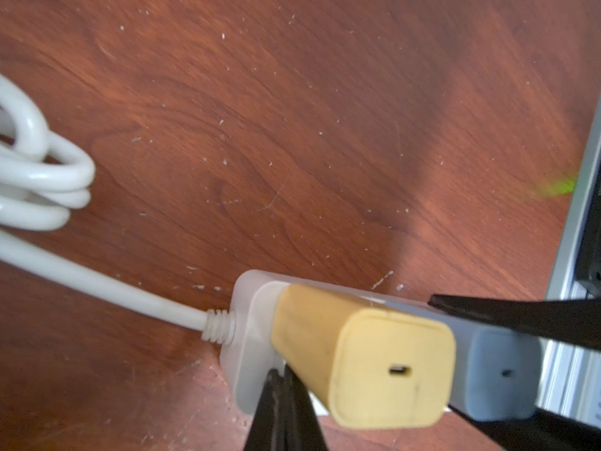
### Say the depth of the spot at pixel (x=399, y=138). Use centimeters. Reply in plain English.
Relative to the camera, the spot at pixel (x=399, y=138) sits at a depth of 15.9 centimeters.

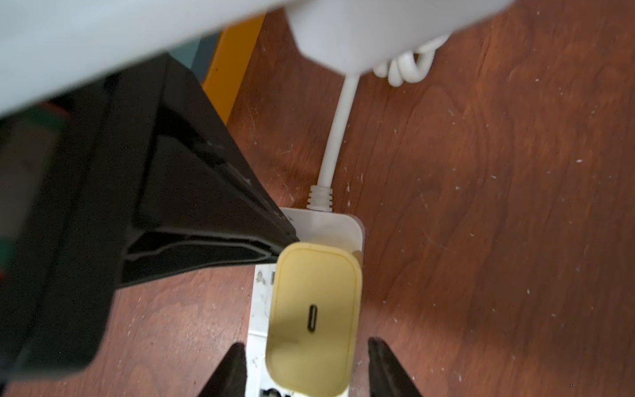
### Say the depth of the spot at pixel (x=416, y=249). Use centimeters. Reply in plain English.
Relative to the camera, the spot at pixel (x=416, y=249) sits at a depth of 15.4 centimeters.

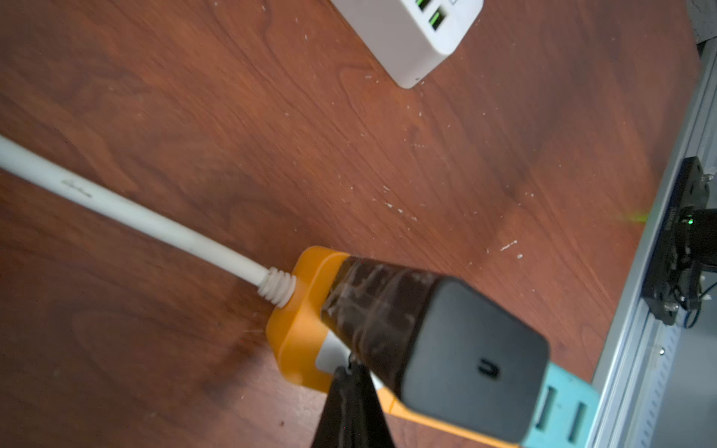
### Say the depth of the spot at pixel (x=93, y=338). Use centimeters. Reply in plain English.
Relative to the camera, the spot at pixel (x=93, y=338) sits at a depth of 9.2 centimeters.

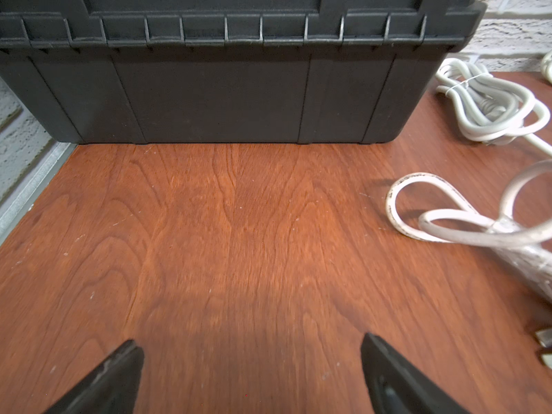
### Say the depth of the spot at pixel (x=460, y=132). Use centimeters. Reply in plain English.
Relative to the camera, the spot at pixel (x=460, y=132) sits at a depth of 28.8 centimeters.

